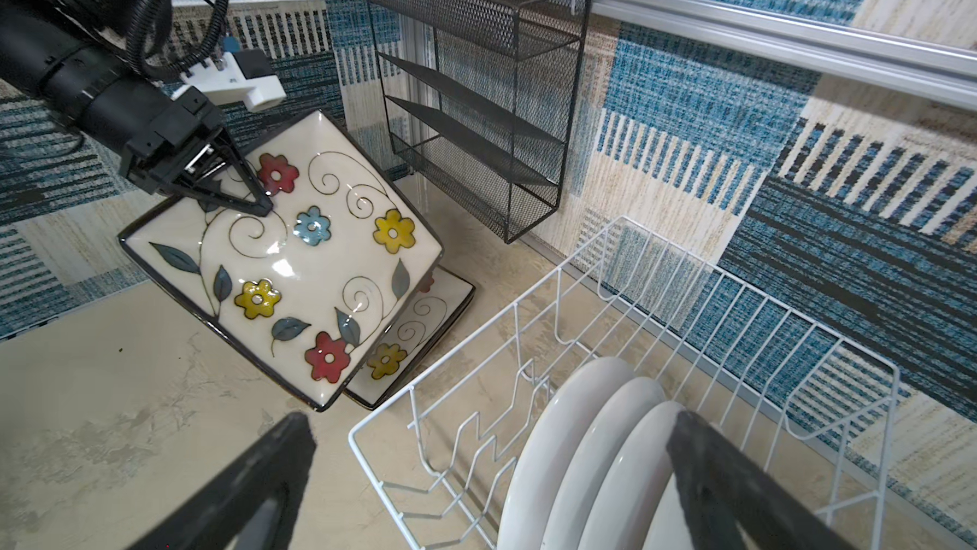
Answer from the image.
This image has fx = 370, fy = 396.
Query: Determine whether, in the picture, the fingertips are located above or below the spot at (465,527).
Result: above
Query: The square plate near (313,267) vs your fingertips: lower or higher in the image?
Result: higher
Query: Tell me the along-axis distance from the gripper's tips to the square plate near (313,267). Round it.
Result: around 10 in
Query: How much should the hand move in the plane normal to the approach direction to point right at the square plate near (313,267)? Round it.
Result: 7 in left and 4 in down
